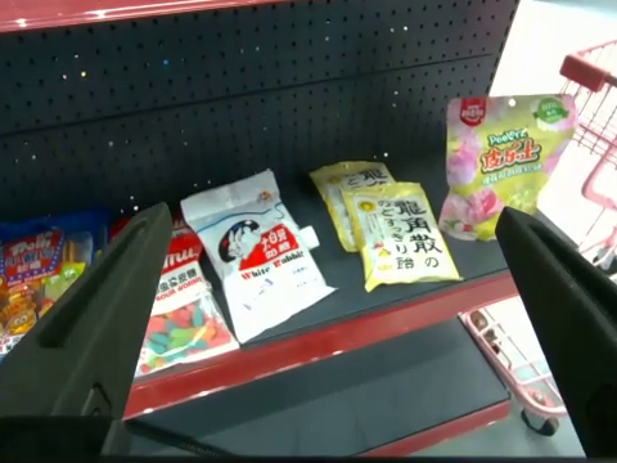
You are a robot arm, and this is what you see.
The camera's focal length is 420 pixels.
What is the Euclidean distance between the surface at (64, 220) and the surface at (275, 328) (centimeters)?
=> Around 34.8 cm, point to point.
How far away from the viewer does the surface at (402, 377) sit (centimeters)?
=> I'd say 88.4 cm.
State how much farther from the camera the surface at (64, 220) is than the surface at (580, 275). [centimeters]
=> Just about 49.6 cm.
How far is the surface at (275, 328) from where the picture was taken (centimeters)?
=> Estimated at 51.3 cm.
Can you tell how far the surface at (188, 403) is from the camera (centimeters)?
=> Roughly 82.9 cm from the viewpoint.
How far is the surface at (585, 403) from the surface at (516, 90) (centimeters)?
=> Just about 87.5 cm.
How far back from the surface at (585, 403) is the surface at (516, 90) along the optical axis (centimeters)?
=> Depth difference is 74.0 cm.
